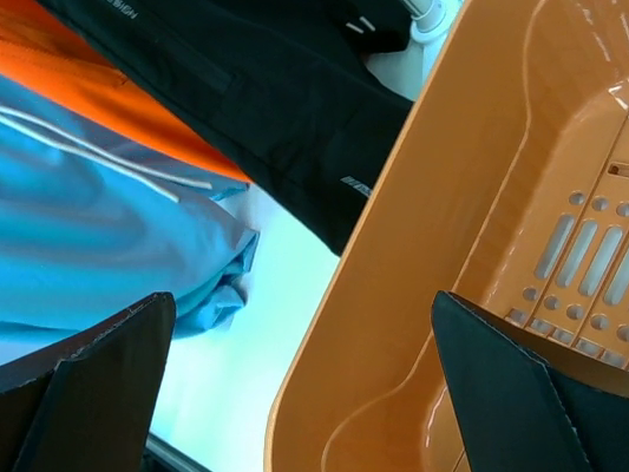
Would the gripper have to move left or right to meet the orange basket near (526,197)?
A) right
B) left
Answer:
A
How far should I advance the hand so its fingertips are level with the orange basket?
A) 26cm
B) 7cm
C) 17cm
D) 11cm
Answer:
C
